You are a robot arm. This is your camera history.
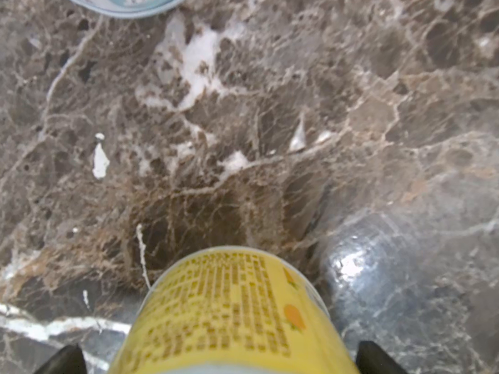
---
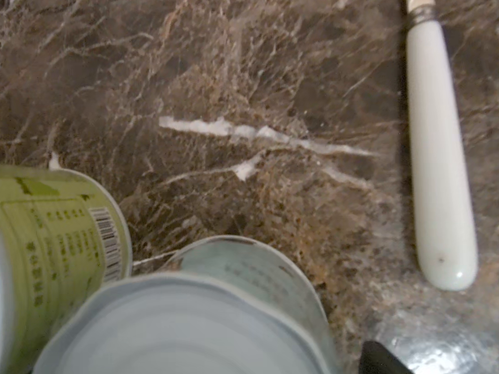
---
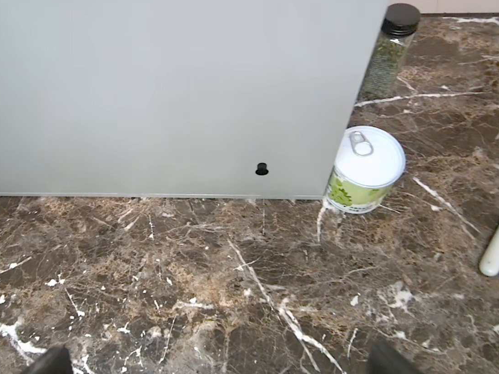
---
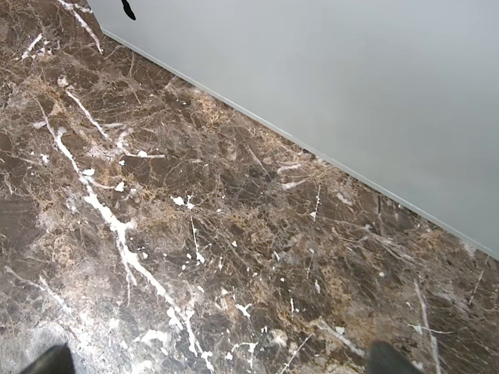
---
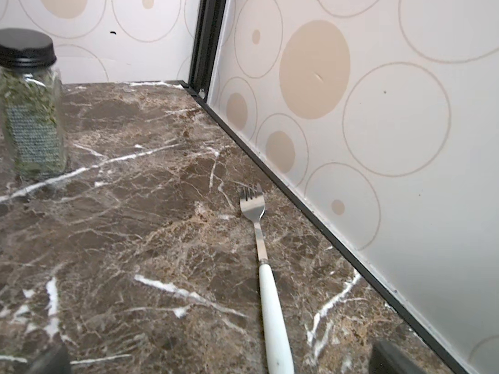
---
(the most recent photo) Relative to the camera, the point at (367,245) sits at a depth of 36.3 centimeters.
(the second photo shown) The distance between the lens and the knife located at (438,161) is 10.5 centimeters.
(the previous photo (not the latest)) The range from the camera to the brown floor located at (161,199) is 29.5 centimeters.
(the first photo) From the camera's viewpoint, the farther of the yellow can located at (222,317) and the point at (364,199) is the point at (364,199).
